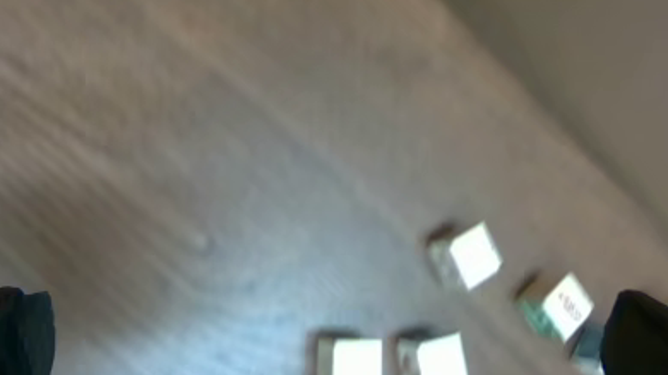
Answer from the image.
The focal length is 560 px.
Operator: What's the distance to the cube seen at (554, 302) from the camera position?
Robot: around 0.380 metres
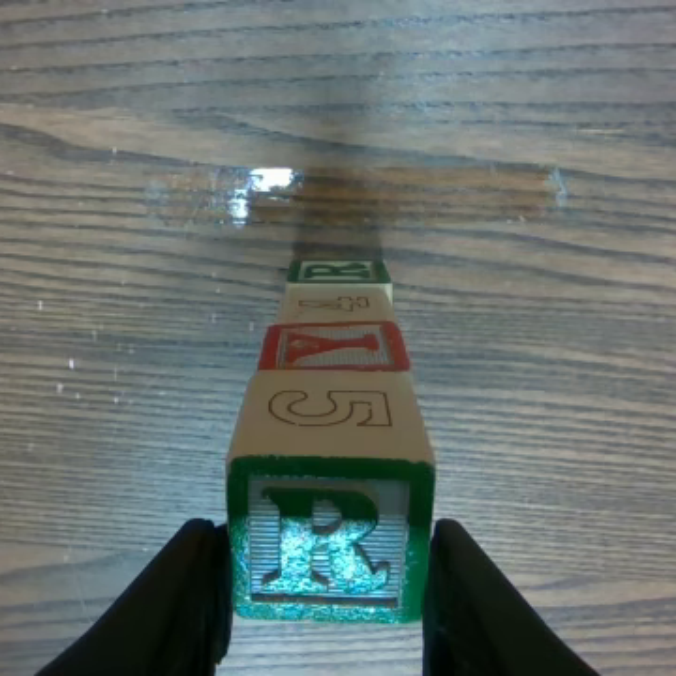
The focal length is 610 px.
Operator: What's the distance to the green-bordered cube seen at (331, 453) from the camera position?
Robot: around 0.089 metres
